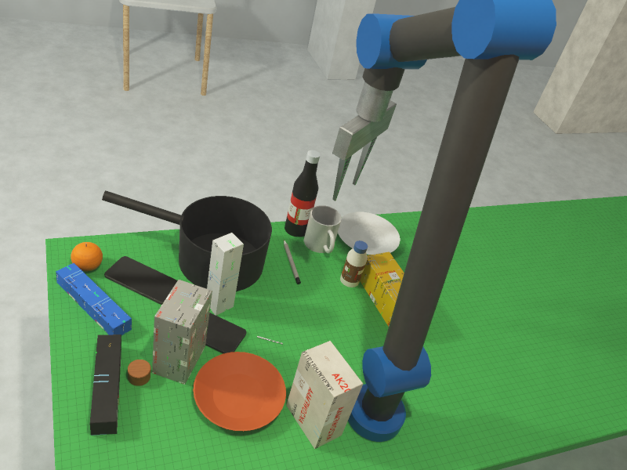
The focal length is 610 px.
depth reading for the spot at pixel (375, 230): 5 ft.
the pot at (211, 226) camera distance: 5 ft.
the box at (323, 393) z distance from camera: 3 ft.
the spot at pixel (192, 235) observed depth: 5 ft.
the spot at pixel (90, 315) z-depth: 4 ft.
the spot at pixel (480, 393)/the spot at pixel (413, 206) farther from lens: The spot at pixel (413, 206).
